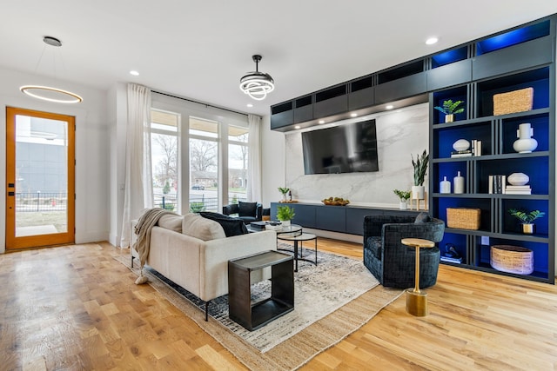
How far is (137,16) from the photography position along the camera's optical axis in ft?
10.1

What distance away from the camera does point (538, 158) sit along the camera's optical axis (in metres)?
3.42

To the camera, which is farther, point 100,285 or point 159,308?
point 100,285

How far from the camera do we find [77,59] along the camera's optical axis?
4164mm

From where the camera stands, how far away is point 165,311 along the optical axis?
8.13ft

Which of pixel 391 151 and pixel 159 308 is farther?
pixel 391 151

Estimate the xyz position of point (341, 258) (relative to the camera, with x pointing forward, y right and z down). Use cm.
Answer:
(420, 100, 115)

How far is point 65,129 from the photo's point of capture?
520 centimetres

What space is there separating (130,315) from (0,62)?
16.2ft

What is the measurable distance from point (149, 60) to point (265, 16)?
219cm

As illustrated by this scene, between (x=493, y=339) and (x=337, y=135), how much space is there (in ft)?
14.1

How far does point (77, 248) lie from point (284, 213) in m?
3.95

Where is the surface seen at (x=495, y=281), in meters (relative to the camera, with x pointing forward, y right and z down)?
(3.23, 2.64, 1.17)

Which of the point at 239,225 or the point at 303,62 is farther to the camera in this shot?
the point at 303,62

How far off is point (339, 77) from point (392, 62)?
95cm

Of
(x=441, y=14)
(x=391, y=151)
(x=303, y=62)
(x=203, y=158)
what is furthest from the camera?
(x=203, y=158)

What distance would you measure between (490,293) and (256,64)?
14.1ft

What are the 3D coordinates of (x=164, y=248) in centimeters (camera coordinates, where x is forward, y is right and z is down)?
(289, -124, 69)

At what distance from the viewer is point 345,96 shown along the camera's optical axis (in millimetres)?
5047

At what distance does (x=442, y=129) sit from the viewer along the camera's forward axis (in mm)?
4145

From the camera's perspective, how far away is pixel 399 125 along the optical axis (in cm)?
495

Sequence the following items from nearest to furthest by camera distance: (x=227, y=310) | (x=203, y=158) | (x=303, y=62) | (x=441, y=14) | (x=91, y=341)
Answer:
1. (x=91, y=341)
2. (x=227, y=310)
3. (x=441, y=14)
4. (x=303, y=62)
5. (x=203, y=158)

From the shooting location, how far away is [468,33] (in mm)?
3414
